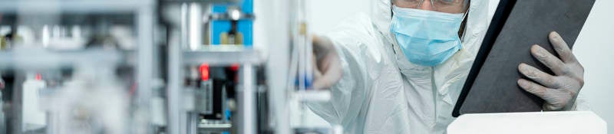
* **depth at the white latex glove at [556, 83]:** 198 cm
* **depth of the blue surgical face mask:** 210 cm
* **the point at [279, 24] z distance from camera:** 139 cm
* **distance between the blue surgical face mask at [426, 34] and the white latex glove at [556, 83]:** 29 cm
